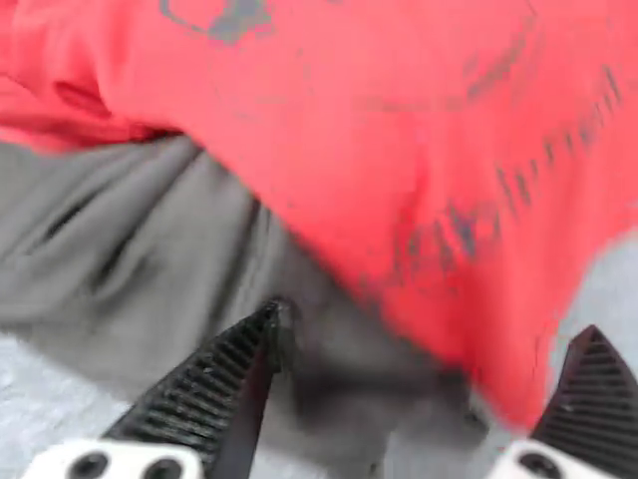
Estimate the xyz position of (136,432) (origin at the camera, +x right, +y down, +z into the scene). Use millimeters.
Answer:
(-30, 34, 79)

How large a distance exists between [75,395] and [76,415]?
0.011m

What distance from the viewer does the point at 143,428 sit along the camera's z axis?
0.080m

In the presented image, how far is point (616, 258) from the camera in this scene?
0.214m

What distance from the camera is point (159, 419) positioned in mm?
84

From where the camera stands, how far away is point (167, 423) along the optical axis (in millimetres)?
83

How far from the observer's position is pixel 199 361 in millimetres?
100

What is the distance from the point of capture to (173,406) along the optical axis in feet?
0.286

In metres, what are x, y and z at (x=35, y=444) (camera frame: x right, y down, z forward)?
(-0.130, 0.100, 0.216)

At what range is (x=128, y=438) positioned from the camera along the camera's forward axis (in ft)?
0.256

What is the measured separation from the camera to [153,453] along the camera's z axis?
72mm

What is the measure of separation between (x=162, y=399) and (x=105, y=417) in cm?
15.5
